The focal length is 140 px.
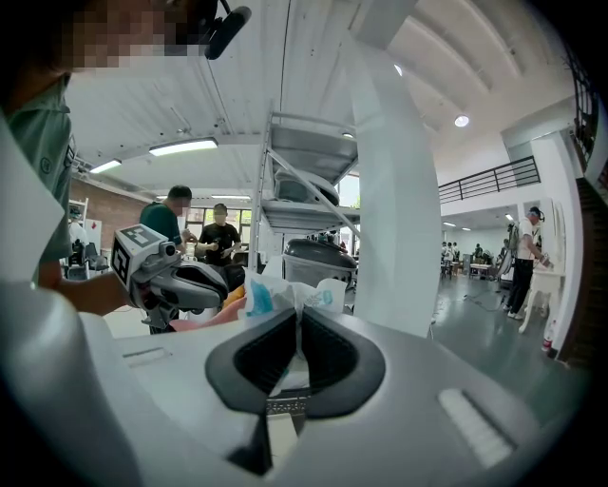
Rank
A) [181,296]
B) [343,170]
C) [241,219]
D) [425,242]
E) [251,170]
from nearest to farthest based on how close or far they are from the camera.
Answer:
[181,296] → [425,242] → [343,170] → [251,170] → [241,219]

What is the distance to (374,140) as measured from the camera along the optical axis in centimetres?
47.9

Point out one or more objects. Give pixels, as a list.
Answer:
- packet (284, 295)

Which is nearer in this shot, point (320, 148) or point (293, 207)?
point (293, 207)

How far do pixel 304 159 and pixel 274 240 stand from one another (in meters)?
4.409

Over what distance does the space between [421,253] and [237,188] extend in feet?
15.441

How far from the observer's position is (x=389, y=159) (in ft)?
1.375

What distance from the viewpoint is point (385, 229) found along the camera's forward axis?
45.4 centimetres

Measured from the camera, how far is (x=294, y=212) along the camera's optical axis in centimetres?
77.3

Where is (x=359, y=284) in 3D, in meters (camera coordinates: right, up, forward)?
(0.238, -0.196, 0.579)

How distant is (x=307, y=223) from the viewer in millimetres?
1151

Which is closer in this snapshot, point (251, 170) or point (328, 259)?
point (328, 259)

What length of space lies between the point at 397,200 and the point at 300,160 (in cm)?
81.3

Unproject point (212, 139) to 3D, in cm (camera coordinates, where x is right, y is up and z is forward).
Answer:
(-124.3, 135.1, 150.3)

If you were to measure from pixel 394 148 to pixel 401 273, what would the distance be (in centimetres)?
40.8

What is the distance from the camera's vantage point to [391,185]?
41.8cm

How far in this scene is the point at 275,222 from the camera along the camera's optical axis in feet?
3.832

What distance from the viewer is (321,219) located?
977 millimetres
